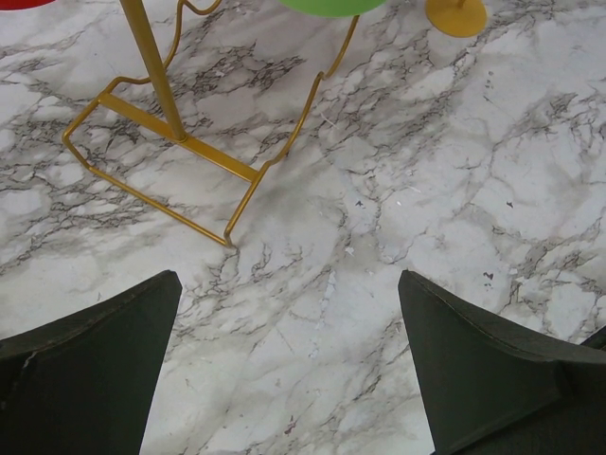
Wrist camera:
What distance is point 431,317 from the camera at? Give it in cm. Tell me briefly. From where the picture was taken, point 431,317 is about 11.4 cm away.
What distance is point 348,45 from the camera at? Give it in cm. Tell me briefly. From where the picture was taken, point 348,45 is about 40.5 cm away.
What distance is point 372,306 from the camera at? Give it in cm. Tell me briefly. From where the picture was taken, point 372,306 is about 32.6 cm away.
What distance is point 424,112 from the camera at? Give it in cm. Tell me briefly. From where the picture was taken, point 424,112 is about 38.9 cm away.
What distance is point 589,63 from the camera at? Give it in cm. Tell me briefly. From where the picture was taken, point 589,63 is about 43.1 cm away.
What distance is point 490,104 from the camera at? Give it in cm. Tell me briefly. From where the picture was taken, point 490,104 is about 40.0 cm away.
